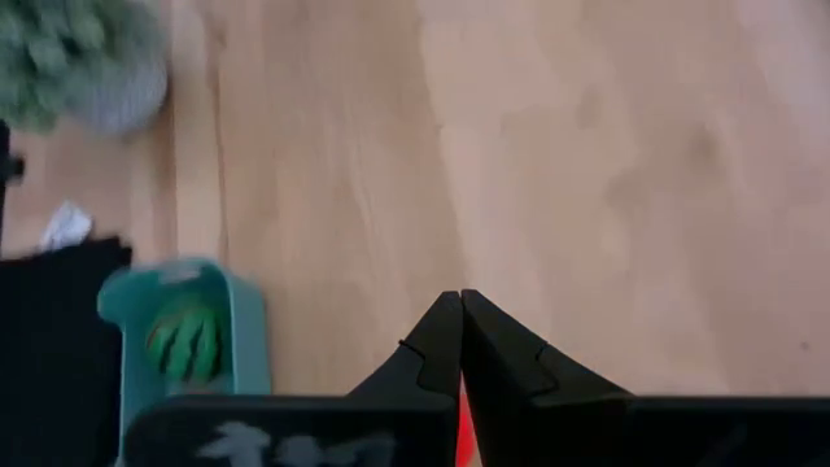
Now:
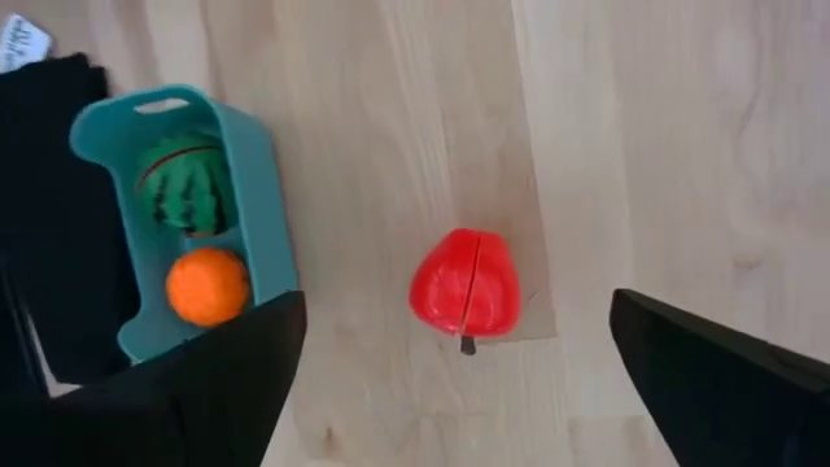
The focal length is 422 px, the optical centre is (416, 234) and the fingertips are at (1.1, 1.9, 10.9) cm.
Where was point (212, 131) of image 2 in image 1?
[220, 293]
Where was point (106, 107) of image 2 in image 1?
[136, 275]
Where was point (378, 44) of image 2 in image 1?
[355, 226]
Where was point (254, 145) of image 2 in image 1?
[250, 300]
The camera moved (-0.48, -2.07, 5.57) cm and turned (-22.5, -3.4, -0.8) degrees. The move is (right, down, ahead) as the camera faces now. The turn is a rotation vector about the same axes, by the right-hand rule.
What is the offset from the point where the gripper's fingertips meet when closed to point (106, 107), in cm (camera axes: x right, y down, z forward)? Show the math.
Match in image 1: (136, 275)
Lens distortion: small
Without the rotation = (136, 275) rotated by (22.5, 3.4, 0.8) degrees = (161, 103)
Disparity in x = 161 - 106 = 55 px
Pixels from centre = 161 - 416 = -255 px
Depth = (focal length · move right - pixels from centre · move ahead) / disparity = (422 · (-0.48) - (-255) · 5.57) / 55 = (-202.56 - (-1420.35)) / 55 = 1217.79 / 55 = 22.1 cm
Right of the camera ≈ -16.4 cm
Down from the camera ≈ -6.8 cm
Offset = (right, down, depth) - fingertips = (-16.4, -6.8, 22.1) - (1.1, 1.9, 10.9) = (-17.5, -8.7, 11.2) cm
Between the fingers? no
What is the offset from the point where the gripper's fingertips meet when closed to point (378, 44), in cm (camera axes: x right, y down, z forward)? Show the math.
Match in image 1: (355, 226)
Lens distortion: small
Without the rotation = (355, 226) rotated by (22.5, 3.4, 0.8) degrees = (378, 50)
Disparity in y = 50 - 44 = 6 px, too small to triangulate
Depth ≈ 24.4 cm
Right of the camera = (x - centre x) · depth / focal length = (378 - 416) · 24.4 / 422 = -2.2 cm
Down from the camera = (y - centre y) · depth / focal length = (44 - 234) · 24.4 / 422 = -11.0 cm
Offset = (right, down, depth) - fingertips = (-2.2, -11.0, 24.4) - (1.1, 1.9, 10.9) = (-3.3, -12.9, 13.5) cm
Between the fingers? no
